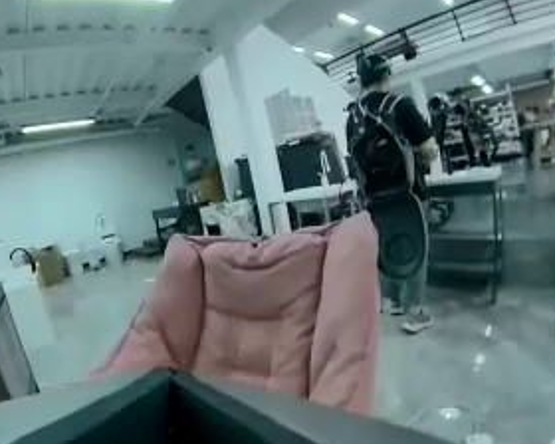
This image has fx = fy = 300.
**distance from the chair at 272,300 to the spot at 385,312? (in metres)**
Around 1.46 m, point to point.

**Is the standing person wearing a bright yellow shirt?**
No, the standing person is wearing a black shirt.

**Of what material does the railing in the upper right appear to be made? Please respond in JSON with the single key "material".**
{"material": "metal"}

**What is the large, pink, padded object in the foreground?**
It is a cushioned chair.

